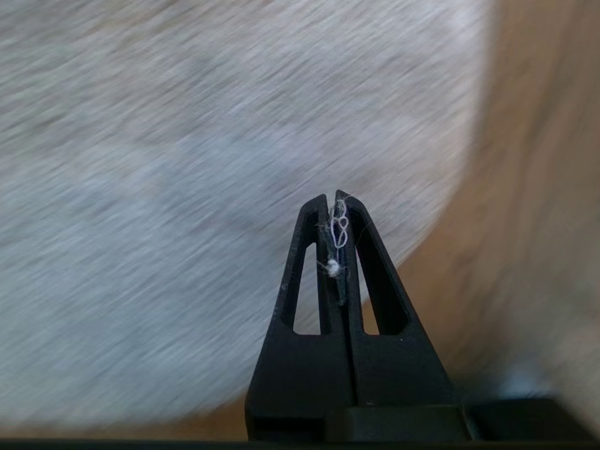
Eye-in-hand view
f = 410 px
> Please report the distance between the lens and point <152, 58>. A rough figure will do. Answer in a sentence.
The camera is separated from point <152, 58> by 18 cm.
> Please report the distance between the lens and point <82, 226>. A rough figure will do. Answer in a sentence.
The camera is separated from point <82, 226> by 21 cm.
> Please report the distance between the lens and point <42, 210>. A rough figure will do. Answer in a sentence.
The camera is separated from point <42, 210> by 20 cm.
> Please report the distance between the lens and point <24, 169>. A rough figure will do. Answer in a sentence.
The camera is separated from point <24, 169> by 19 cm.
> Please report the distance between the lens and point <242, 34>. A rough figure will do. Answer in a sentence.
The camera is separated from point <242, 34> by 19 cm.
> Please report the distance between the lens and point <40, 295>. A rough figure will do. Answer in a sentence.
The camera is separated from point <40, 295> by 22 cm.
